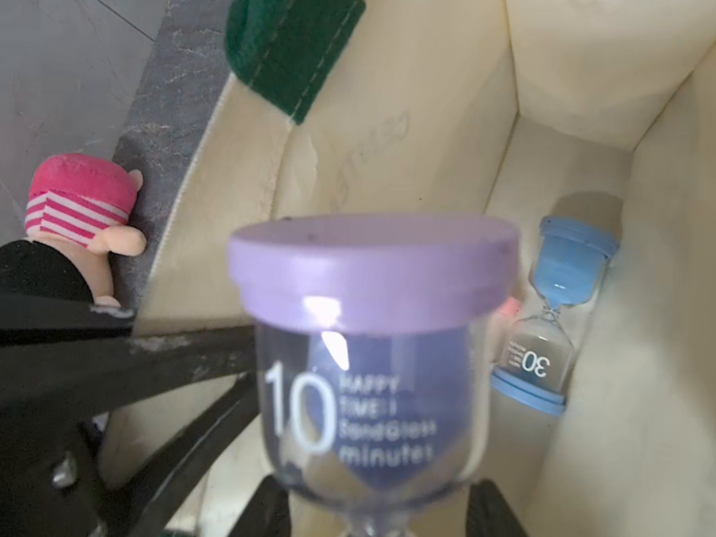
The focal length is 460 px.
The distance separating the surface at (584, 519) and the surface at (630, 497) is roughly 3.5 cm.
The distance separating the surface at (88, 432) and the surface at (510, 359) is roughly 20.9 cm.
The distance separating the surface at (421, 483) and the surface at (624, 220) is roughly 24.6 cm.
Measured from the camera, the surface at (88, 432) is 11.9 cm away.
